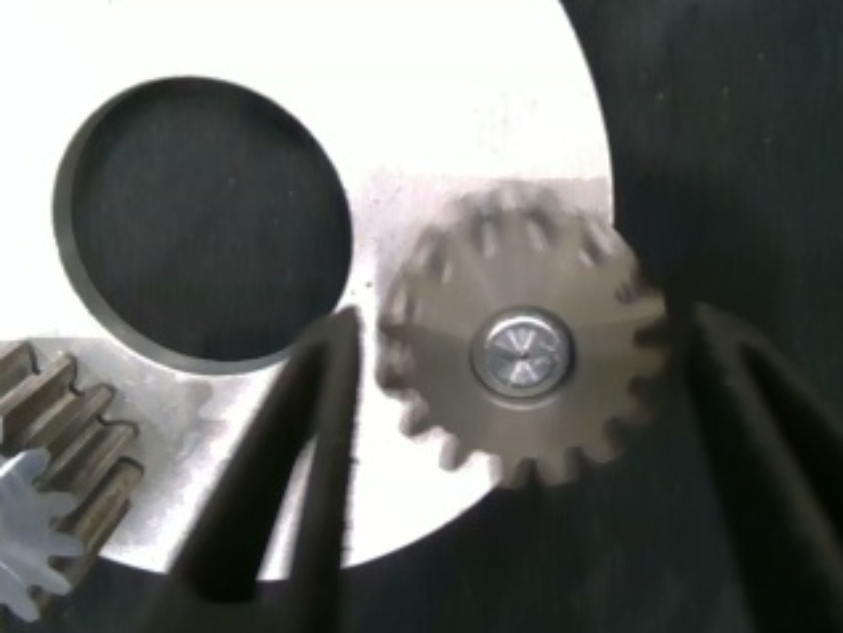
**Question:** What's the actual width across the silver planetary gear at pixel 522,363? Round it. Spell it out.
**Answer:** four centimetres

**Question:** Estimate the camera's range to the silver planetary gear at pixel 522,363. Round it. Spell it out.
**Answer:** twelve centimetres

